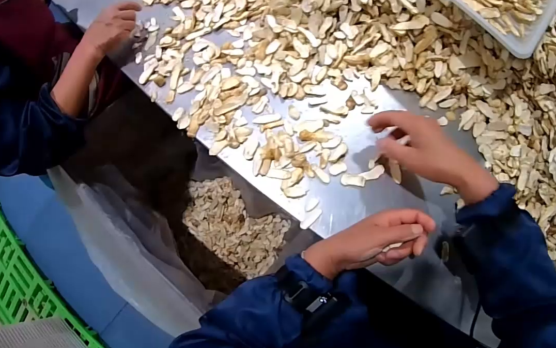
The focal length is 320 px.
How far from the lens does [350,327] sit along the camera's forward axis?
0.448m

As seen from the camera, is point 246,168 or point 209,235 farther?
point 209,235

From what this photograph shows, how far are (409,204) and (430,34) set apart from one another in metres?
0.273

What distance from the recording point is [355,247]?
36.8 centimetres

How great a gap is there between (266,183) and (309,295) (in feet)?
0.560

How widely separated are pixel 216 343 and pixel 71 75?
1.476ft

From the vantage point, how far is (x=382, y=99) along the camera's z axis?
0.478m

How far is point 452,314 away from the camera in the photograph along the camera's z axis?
15.77 inches

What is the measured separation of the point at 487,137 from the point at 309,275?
1.199 ft

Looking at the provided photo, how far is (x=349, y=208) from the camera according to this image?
0.448m

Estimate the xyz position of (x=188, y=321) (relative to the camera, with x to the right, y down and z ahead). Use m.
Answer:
(-0.161, 0.273, 0.517)

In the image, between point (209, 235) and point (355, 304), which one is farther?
point (209, 235)

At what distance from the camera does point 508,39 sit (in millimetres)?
316

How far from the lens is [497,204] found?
29.5cm

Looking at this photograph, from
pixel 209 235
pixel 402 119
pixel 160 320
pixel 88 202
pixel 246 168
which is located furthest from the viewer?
pixel 209 235

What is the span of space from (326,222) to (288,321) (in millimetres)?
152

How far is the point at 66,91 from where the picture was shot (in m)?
0.414

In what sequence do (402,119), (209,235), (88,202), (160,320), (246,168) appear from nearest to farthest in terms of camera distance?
(402,119) → (246,168) → (88,202) → (160,320) → (209,235)

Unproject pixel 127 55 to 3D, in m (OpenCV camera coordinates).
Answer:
(-0.285, -0.213, 0.514)

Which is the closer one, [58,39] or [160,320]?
[58,39]

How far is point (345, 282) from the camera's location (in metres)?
0.485

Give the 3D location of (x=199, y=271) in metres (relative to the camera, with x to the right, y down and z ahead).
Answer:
(-0.260, 0.332, 1.010)

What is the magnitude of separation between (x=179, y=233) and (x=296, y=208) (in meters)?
0.671
